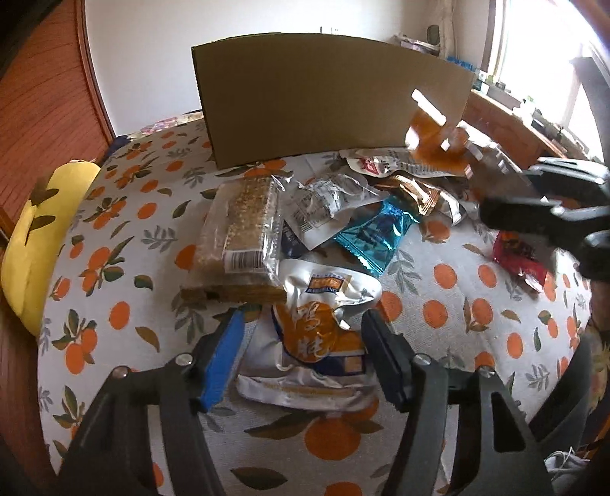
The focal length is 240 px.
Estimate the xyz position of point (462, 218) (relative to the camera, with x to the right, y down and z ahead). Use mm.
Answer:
(137, -30, 167)

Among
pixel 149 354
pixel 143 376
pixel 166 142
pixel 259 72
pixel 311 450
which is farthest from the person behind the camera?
pixel 166 142

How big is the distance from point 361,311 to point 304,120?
0.549 ft

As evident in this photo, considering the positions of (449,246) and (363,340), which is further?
(449,246)

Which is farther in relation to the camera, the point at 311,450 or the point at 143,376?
the point at 311,450

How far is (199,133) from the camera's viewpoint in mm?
262

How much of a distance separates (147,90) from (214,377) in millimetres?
2087

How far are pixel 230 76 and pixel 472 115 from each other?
1.605m

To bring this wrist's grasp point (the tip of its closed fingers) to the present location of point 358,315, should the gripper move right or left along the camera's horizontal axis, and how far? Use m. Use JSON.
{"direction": "right", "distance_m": 0.029}

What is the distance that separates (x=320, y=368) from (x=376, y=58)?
233 mm

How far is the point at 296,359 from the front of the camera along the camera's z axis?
4.11 inches

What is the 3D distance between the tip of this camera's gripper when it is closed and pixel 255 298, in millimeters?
29

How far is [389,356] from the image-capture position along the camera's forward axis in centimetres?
7.9

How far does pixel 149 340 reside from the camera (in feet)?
0.364

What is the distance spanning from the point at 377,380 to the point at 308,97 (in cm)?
21.0

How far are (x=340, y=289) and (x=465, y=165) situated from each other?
0.092 meters

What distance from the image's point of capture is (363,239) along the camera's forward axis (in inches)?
5.73

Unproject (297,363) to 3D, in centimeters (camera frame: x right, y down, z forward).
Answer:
(-0.3, 5.3, 10.4)

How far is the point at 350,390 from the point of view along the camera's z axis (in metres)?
0.096

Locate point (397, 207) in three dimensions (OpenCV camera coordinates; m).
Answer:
(0.067, -0.032, 0.156)

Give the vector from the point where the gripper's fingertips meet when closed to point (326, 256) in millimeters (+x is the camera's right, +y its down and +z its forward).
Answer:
(15, -33, 19)

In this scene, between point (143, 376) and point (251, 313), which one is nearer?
point (143, 376)

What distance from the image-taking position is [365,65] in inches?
5.87

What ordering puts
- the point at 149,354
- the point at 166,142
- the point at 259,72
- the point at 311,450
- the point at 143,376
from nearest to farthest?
the point at 143,376 < the point at 311,450 < the point at 149,354 < the point at 259,72 < the point at 166,142

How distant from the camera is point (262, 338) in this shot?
114 millimetres

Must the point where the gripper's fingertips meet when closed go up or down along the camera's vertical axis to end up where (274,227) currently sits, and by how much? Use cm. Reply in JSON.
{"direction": "up", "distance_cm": 5.0}

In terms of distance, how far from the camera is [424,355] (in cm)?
7.5
